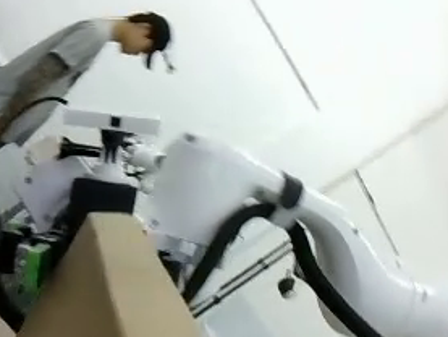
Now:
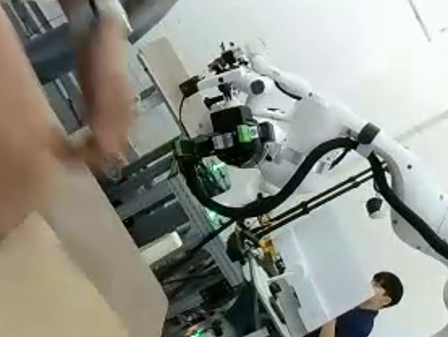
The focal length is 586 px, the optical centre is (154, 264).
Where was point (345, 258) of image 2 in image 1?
out of view
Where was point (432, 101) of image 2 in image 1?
[326, 168]
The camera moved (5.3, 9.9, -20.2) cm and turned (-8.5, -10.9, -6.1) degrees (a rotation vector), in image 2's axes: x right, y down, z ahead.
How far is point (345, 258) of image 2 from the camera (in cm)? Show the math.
In image 1: out of view, so can't triangulate
Depth by eye ≈ 265.2 cm
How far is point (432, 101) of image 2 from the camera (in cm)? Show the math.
In image 1: (326, 168)
Lens distortion: too large to triangulate
Depth by eye ≈ 386.4 cm
